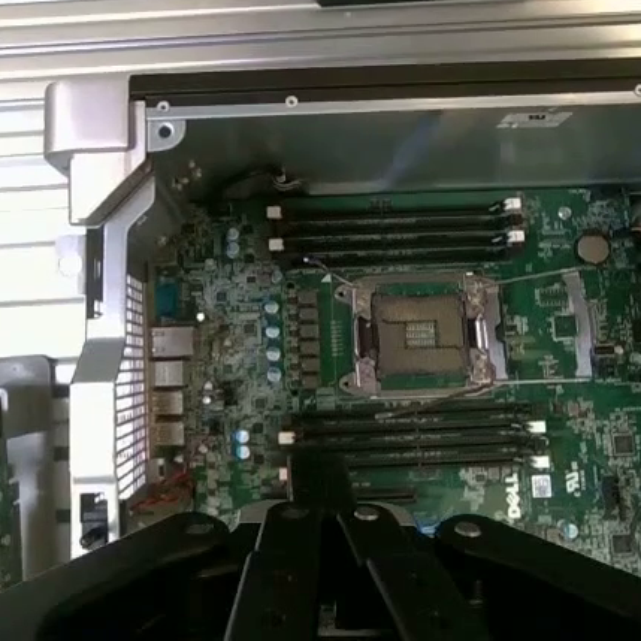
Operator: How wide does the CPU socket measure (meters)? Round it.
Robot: Approximately 0.09 m
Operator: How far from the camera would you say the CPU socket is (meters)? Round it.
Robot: Approximately 0.37 m
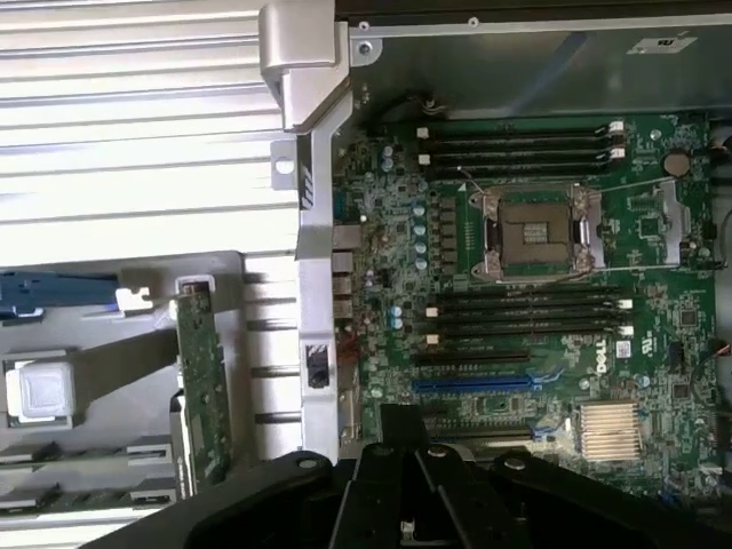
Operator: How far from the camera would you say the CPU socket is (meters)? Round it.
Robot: Approximately 0.35 m
